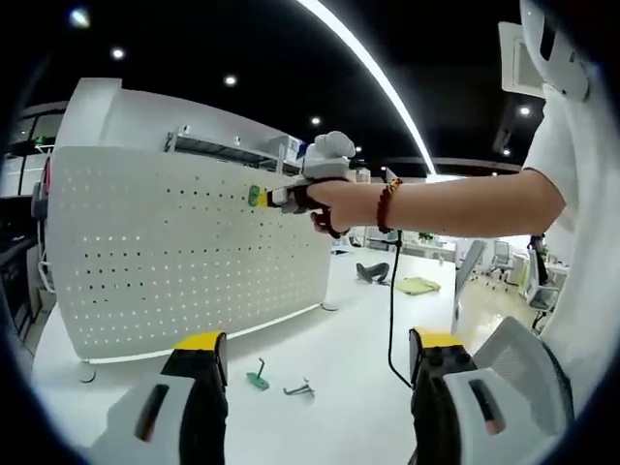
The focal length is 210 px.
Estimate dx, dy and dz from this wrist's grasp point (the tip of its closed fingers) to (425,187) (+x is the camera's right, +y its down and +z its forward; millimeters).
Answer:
(126, -106, 76)

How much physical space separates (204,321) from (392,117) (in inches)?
158.00

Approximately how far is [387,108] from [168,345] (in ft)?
12.645

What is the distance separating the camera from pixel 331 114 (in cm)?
330.1

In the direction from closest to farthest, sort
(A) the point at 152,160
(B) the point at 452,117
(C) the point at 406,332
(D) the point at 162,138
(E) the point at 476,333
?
1. (A) the point at 152,160
2. (C) the point at 406,332
3. (E) the point at 476,333
4. (D) the point at 162,138
5. (B) the point at 452,117

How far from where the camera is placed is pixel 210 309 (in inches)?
13.97

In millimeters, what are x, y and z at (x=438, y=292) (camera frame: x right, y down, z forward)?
(571, 254, 803)

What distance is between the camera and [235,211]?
1.240ft

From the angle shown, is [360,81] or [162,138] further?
[360,81]

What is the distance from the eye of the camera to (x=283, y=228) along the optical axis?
0.482 metres

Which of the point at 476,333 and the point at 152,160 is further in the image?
the point at 476,333

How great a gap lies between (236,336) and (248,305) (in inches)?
3.21

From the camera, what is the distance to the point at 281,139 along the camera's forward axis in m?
2.893

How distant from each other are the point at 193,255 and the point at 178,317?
0.410ft

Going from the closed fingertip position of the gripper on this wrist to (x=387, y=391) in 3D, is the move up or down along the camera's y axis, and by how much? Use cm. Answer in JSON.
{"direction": "down", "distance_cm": 21.8}

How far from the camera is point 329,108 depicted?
10.113ft

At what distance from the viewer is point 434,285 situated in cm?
84.2

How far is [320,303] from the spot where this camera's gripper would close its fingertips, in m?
0.553

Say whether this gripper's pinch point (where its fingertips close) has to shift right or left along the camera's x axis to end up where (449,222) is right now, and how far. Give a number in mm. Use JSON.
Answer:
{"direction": "right", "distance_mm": 148}

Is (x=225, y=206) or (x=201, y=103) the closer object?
(x=225, y=206)

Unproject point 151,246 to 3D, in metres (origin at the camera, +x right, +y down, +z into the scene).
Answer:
(-0.267, 0.015, 0.257)

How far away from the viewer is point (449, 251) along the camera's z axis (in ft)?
9.532

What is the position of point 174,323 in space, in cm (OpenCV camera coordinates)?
(-26.3, 16.1, 29.3)

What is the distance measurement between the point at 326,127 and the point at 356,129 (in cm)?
60.6

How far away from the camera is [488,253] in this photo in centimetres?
395.0

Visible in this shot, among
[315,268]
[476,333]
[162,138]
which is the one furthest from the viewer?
[162,138]

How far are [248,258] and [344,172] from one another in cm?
26.4
